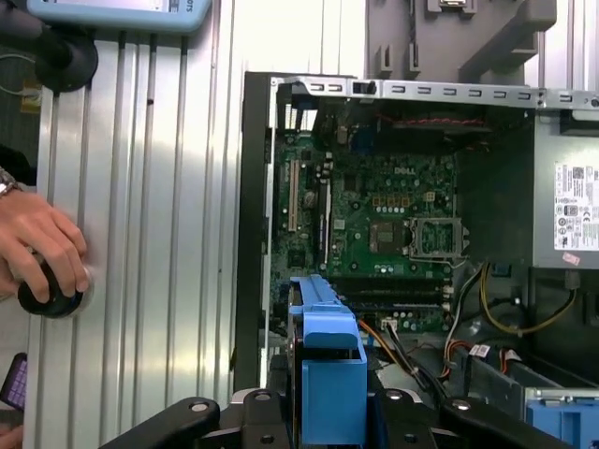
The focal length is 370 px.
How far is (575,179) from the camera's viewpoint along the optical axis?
33.0 cm

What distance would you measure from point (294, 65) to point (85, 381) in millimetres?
489

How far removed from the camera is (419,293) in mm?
458

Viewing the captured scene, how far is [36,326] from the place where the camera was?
18.35 inches

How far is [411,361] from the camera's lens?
0.415 metres

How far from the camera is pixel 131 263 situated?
47.5cm

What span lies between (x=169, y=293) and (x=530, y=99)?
1.457ft

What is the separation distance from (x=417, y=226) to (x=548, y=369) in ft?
0.674

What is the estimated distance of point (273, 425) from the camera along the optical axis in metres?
0.095

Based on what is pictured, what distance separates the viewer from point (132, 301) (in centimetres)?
47.3

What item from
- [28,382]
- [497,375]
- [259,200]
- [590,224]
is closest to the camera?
[259,200]

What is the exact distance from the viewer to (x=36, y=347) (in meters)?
0.465

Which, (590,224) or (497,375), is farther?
(497,375)

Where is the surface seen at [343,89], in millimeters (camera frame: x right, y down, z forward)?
(39, -117, 310)

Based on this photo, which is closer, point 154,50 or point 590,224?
point 590,224

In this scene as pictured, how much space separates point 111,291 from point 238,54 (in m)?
0.350

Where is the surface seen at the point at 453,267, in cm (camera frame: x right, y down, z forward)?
(20.0, 5.0, 47.3)

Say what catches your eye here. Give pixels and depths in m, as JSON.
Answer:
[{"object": "tabletop", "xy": [160, 282], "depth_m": 0.476}, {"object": "black knob", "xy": [47, 299], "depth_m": 0.412}]
